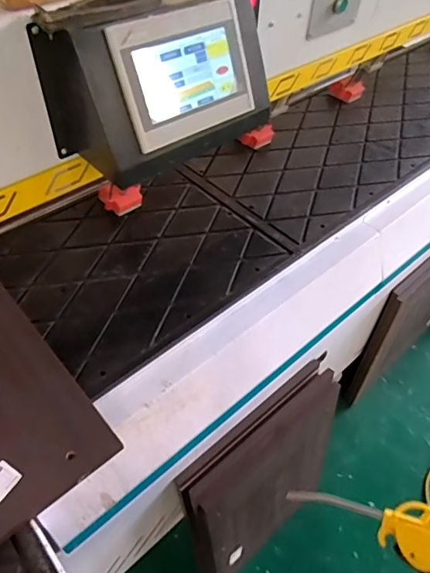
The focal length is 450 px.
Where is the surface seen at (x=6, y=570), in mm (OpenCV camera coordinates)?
(-255, 346, 553)

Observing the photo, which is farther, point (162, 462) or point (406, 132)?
point (406, 132)

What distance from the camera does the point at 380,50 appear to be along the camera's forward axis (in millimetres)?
1033

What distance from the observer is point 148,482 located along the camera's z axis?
0.82 metres

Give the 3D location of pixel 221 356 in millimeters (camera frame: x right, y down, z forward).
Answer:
(12, 125, 814)

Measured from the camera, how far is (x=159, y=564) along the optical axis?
4.211 ft

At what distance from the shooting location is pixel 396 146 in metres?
1.20

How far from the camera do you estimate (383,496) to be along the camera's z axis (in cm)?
143.8

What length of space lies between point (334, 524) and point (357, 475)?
0.17 metres

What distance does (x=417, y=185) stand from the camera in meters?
1.13

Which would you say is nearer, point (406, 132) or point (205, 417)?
point (205, 417)

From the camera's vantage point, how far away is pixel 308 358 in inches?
41.38

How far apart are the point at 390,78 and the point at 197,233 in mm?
993

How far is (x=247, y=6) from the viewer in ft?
2.06

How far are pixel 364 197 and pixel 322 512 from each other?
0.96 m

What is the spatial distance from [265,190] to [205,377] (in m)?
0.49

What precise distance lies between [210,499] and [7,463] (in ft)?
1.47

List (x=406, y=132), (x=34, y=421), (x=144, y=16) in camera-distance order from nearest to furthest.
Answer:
(x=144, y=16)
(x=34, y=421)
(x=406, y=132)

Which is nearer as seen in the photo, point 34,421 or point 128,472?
point 34,421

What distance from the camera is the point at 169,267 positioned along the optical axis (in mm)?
896

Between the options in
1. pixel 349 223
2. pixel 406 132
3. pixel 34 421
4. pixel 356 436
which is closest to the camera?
pixel 34 421

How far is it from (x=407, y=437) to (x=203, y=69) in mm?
1420

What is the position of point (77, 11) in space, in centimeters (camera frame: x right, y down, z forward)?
(-15.6, -31.2, 50.1)
